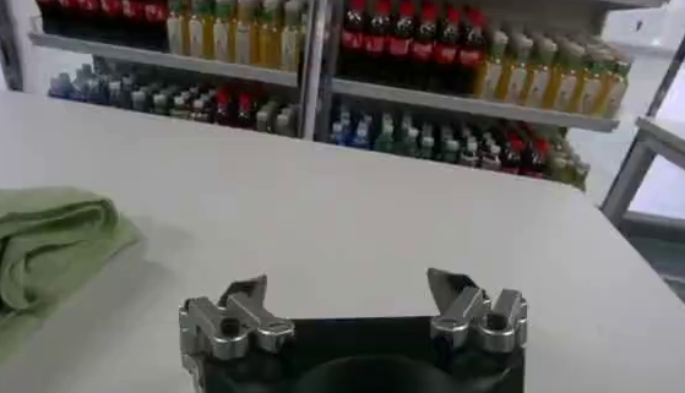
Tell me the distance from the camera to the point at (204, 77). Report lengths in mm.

1534mm

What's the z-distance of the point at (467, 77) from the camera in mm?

1258mm

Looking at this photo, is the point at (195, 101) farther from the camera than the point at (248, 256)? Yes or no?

Yes

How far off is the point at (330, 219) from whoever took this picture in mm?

430mm

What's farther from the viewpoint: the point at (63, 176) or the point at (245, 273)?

The point at (63, 176)

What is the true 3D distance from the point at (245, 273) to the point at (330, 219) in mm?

121mm

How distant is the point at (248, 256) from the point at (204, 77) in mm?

1354mm

